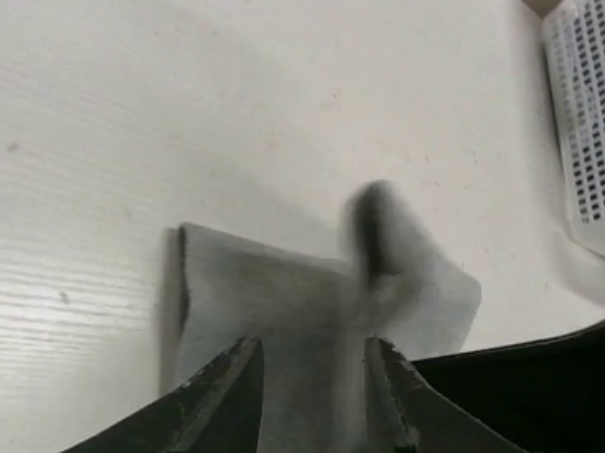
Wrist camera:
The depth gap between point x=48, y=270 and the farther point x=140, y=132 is 2.0 inches.
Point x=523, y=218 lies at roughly 23.2 inches from the camera.
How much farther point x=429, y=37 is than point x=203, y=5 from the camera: 7.0 inches.
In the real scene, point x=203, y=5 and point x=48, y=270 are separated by 7.2 inches, point to point.
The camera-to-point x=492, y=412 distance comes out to 8.1 inches.
